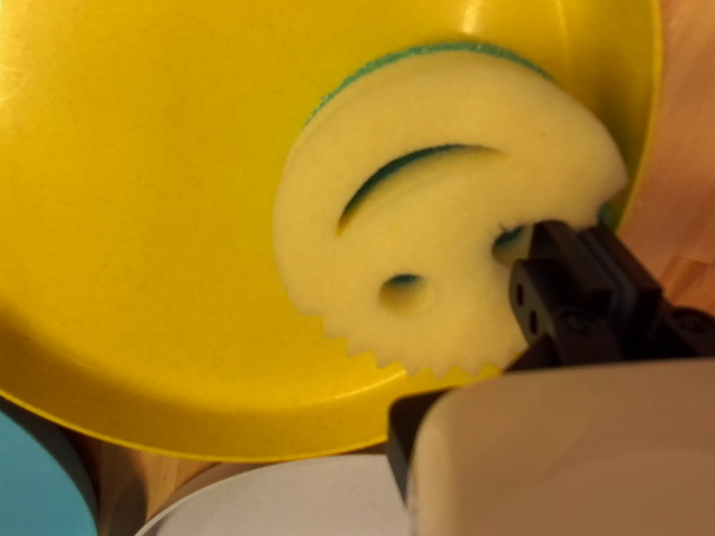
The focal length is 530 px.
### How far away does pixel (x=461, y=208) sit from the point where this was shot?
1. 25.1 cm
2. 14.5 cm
2.

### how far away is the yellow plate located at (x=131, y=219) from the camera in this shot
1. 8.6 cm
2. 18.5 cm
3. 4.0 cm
2.

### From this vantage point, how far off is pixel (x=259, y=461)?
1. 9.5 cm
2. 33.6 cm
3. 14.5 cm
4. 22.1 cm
4.

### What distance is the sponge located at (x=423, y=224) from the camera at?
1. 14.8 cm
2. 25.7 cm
1.

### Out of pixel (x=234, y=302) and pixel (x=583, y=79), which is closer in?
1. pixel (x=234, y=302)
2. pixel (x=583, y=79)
2.

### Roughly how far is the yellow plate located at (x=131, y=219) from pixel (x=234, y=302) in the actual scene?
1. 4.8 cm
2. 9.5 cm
1.

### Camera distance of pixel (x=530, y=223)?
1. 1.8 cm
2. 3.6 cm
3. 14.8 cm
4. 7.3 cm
3.

